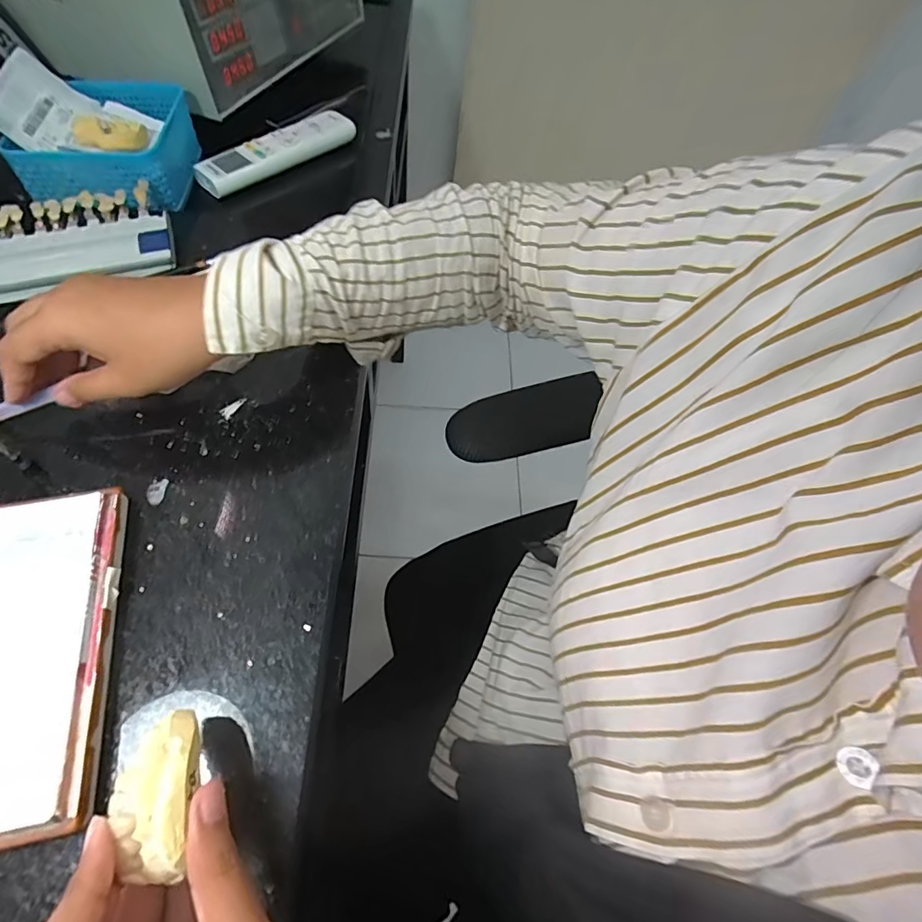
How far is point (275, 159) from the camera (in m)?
0.496
